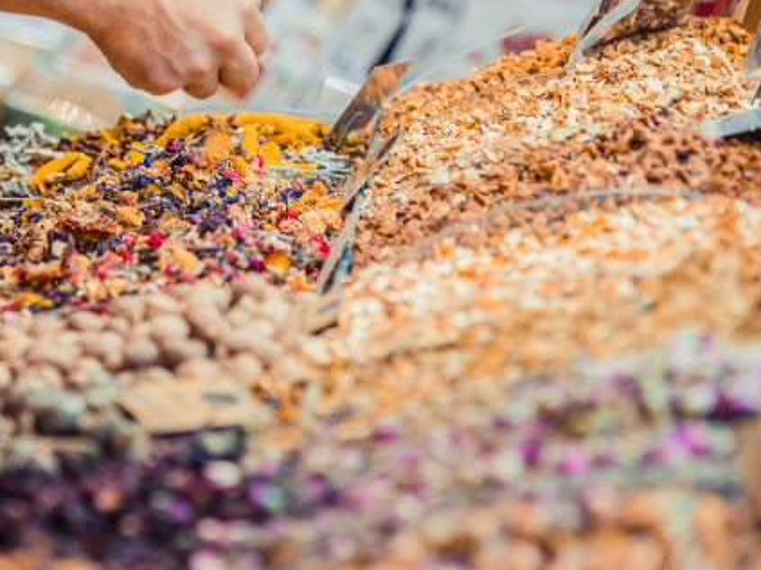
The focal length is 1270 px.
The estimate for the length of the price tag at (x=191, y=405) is 9 cm.
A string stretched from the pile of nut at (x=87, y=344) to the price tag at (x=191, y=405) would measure 11 cm.
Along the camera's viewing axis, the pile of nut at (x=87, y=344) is 83 cm out.
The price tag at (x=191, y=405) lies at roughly 76 cm from the camera.
